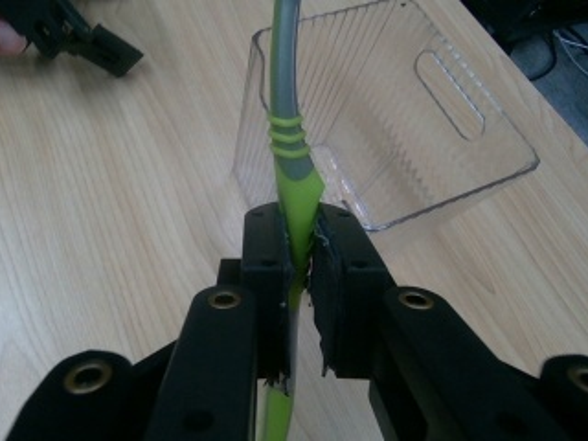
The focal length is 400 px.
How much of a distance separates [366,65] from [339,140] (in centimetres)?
6.4

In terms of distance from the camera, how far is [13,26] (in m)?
0.22

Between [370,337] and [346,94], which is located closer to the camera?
[370,337]

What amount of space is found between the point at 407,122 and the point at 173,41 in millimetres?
202

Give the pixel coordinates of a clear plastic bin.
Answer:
[419,120]

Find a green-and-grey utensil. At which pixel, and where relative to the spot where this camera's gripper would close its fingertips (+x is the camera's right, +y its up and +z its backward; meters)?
(293,155), offset (0.001, 0.021, 0.021)

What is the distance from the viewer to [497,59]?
42.0 cm

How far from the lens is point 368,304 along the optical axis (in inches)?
3.10

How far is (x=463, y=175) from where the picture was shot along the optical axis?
21.1cm

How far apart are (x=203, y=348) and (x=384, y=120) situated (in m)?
0.22

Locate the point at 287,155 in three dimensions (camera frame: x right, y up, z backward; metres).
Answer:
(-0.002, 0.015, -0.092)

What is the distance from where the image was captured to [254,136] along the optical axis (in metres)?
0.23

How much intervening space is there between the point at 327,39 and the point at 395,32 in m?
0.04

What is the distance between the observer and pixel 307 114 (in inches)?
10.52

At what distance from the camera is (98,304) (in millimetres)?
210

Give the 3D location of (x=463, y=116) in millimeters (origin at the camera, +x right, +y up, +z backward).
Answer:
(82, 51, -202)

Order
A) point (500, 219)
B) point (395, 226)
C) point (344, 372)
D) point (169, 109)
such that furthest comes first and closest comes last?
point (500, 219)
point (169, 109)
point (395, 226)
point (344, 372)

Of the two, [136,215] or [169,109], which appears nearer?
[136,215]

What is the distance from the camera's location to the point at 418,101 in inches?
8.85
